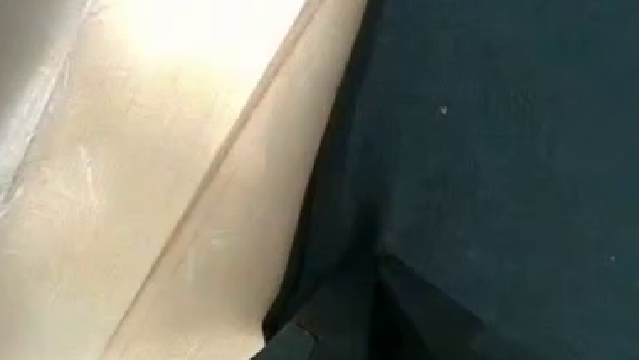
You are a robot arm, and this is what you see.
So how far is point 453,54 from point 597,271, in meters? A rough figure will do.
approx 0.06 meters
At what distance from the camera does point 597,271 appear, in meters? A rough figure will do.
That's 0.12 meters.
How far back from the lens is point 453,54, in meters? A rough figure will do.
About 0.10 meters from the camera.
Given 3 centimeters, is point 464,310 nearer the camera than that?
No
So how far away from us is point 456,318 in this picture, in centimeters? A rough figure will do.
Somewhere near 8 centimeters.
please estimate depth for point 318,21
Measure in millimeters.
Estimated at 92 millimeters.
